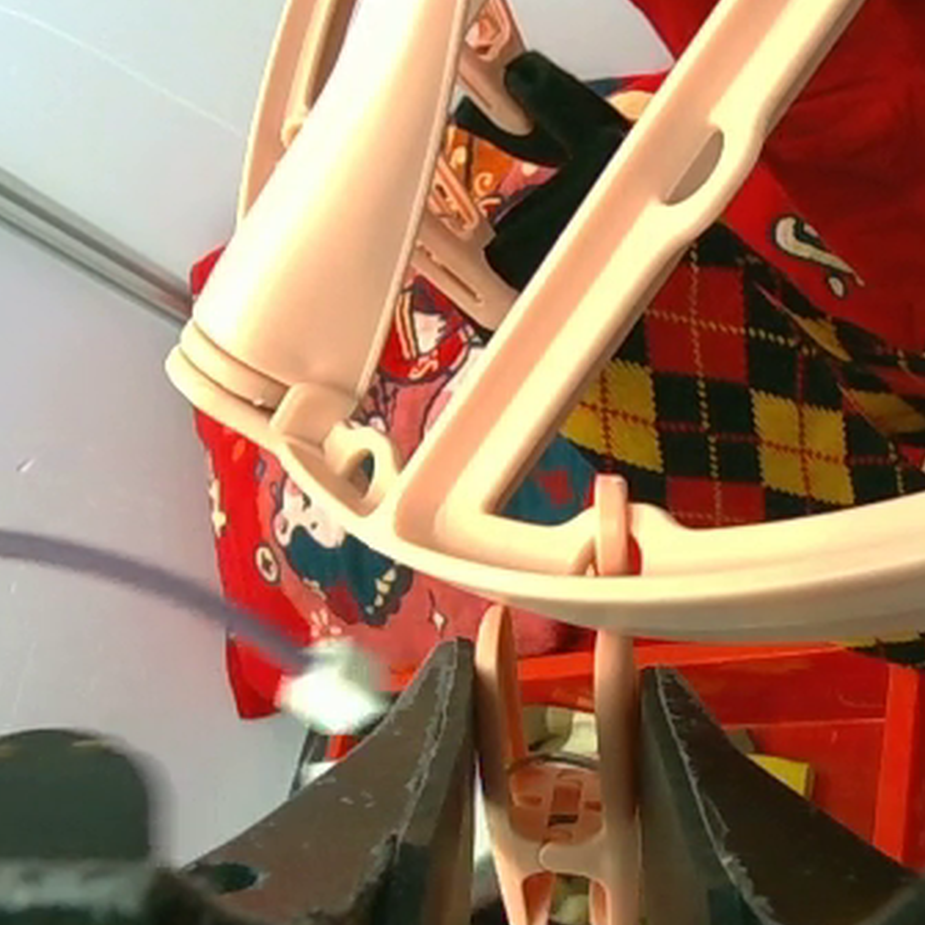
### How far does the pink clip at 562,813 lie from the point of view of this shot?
128 mm

